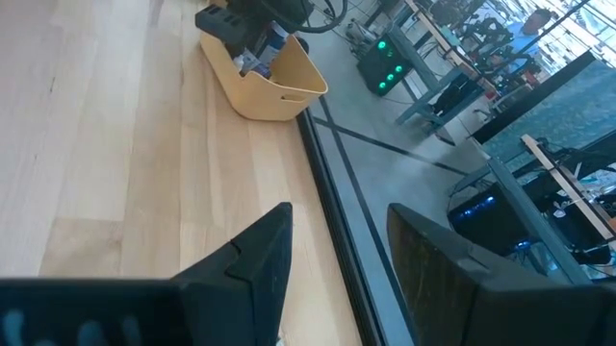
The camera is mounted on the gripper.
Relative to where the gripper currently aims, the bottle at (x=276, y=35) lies 5.9 centimetres left and 8.3 centimetres up.
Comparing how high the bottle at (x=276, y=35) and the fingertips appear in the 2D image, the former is higher.
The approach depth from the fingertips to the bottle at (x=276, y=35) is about 42.5 centimetres.
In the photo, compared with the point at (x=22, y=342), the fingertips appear higher.
